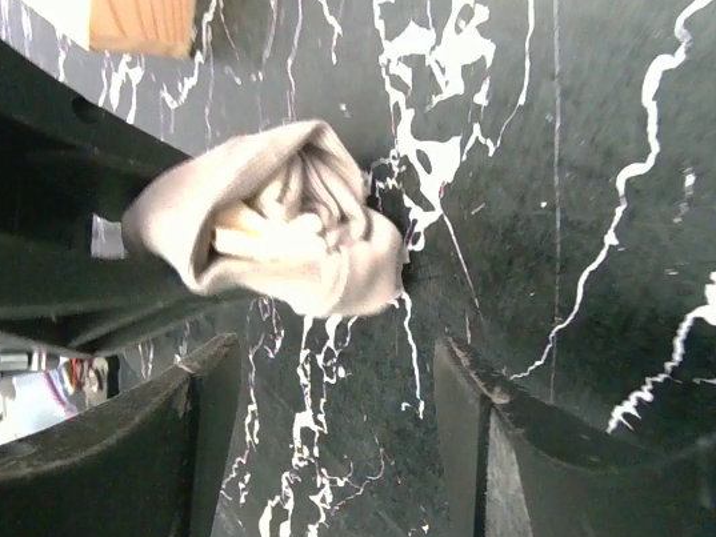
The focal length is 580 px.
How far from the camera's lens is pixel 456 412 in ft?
0.38

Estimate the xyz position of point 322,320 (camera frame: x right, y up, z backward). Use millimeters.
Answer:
(-15, -22, -240)

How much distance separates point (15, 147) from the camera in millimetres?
166

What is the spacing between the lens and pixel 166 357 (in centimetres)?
36.9

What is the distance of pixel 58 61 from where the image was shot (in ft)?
1.42

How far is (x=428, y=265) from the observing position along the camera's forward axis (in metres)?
0.19

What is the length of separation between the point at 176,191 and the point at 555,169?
0.356 ft

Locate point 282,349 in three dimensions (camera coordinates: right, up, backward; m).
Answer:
(-0.035, -0.037, -0.265)

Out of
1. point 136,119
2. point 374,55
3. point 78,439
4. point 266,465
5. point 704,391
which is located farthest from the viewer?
point 136,119

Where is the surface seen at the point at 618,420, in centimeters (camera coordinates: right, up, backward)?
(6.8, -4.0, -15.0)

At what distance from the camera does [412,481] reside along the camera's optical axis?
21.3 centimetres

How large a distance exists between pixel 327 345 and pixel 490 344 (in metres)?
0.08

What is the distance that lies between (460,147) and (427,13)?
42mm

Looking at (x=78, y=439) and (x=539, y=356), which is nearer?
(x=78, y=439)

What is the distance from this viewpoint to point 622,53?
0.444 ft

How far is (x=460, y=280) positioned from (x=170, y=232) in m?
0.09

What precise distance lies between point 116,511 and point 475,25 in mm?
149

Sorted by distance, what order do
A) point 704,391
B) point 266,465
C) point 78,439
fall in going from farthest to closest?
point 266,465
point 704,391
point 78,439

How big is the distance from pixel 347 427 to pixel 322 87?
0.14m

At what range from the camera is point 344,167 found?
19.2cm

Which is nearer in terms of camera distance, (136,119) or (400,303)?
(400,303)

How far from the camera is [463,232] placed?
0.586ft

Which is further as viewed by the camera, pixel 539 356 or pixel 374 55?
pixel 374 55
